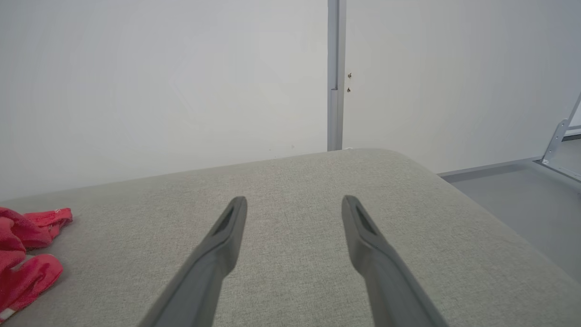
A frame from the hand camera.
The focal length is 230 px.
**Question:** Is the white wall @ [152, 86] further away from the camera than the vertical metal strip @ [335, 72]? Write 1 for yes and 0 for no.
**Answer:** 0

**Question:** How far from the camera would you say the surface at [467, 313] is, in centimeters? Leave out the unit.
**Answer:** 19.9

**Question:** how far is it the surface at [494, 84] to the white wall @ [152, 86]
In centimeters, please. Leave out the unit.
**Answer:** 107.5

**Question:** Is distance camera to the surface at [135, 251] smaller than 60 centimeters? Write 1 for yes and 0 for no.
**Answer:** 1

